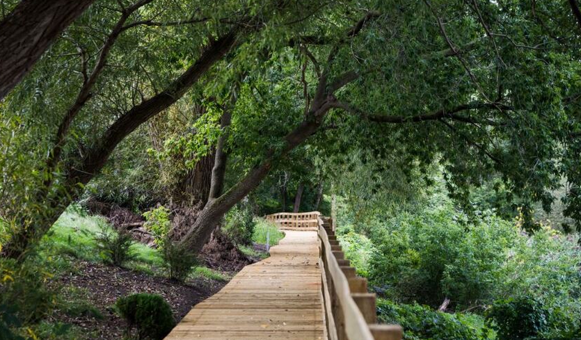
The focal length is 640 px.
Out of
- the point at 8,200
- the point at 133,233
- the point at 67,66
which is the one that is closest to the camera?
the point at 8,200

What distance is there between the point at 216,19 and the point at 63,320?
446 cm

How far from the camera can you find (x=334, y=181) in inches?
771

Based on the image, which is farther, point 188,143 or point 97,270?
point 188,143

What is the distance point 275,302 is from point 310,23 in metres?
4.46

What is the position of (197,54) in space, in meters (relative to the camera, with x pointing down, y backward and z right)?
(-2.14, -11.85, -1.71)

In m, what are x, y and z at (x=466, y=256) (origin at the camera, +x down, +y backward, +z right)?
(2.70, -20.03, 5.48)

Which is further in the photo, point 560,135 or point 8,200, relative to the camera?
point 560,135

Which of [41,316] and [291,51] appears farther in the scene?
[291,51]

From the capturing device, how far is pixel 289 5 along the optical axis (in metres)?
9.04

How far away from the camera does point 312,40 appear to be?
42.8ft

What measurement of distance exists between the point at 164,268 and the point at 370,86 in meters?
5.86

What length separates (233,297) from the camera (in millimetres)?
9745

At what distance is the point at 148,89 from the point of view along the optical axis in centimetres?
1171

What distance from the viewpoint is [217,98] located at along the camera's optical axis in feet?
44.0

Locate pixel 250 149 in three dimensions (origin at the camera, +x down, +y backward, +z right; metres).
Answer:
(-0.49, -15.11, -0.95)

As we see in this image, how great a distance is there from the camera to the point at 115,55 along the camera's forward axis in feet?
32.7

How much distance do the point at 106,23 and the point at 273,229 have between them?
2297 centimetres

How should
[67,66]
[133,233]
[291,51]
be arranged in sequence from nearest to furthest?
[67,66]
[291,51]
[133,233]

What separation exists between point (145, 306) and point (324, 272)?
7.26 ft

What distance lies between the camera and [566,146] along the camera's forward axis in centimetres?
1095

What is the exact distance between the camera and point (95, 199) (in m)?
20.9

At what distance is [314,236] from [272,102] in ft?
32.0
